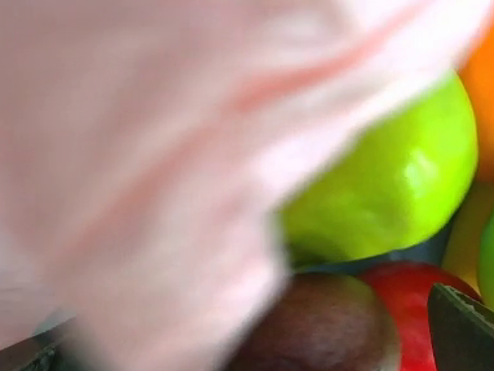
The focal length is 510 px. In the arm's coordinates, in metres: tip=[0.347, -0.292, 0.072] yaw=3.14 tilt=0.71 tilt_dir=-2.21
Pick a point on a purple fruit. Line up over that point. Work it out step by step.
Purple fruit: at (308, 362)
Going straight down, the gripper lands at: (285, 299)
Gap right in the picture ≈ -0.002 m
Gap up in the picture ≈ -0.011 m
Picture right, in the arm's axes = (cos(yaw), sin(yaw)) = (cos(3.14), sin(3.14)) = (-1.000, 0.002)
Picture up, in the arm's axes = (-sin(yaw), cos(yaw)) = (-0.002, -1.000)
Move = gap right × picture right + gap up × picture up = -0.002 × (-1.000, 0.002) + (-0.011) × (-0.002, -1.000) = (0.002, 0.011) m
Goal = tip + move = (0.347, -0.292) + (0.002, 0.011) = (0.349, -0.281) m
Length of the move = √(0.002² + 0.011²) = 0.011 m
Lined up before the move (within 0.02 m)? 0.011 < 0.02, so yes
